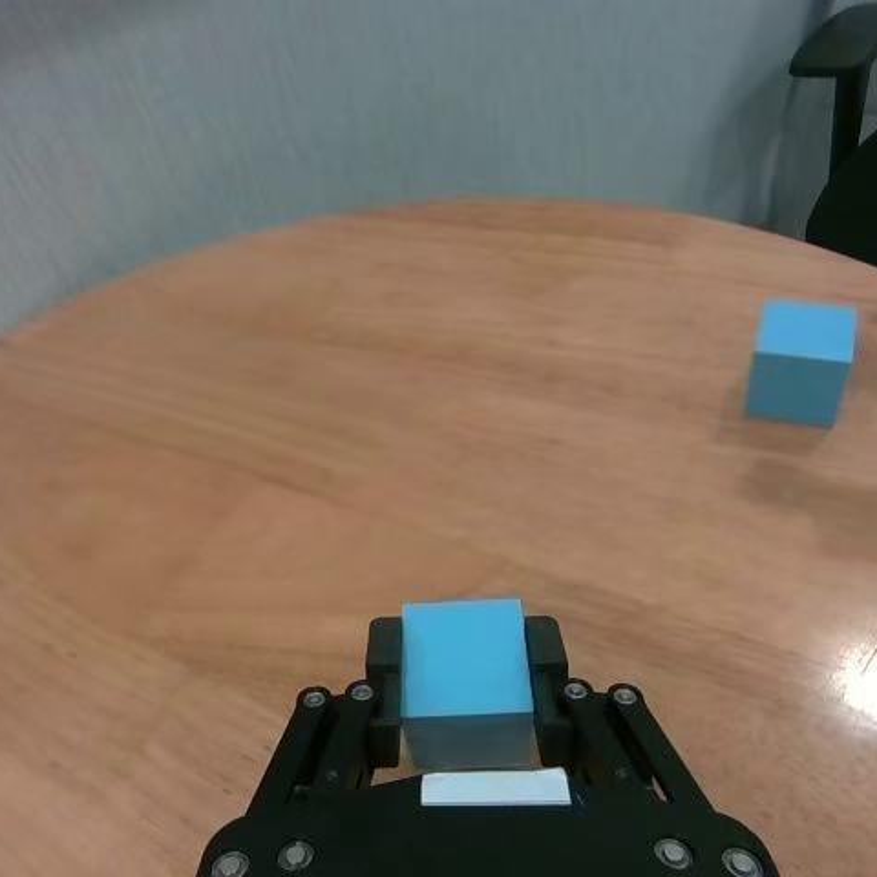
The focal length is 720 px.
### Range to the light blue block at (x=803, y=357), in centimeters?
The depth is 23.5 centimeters.

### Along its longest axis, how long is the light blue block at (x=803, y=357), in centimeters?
Looks like 4.1 centimeters.

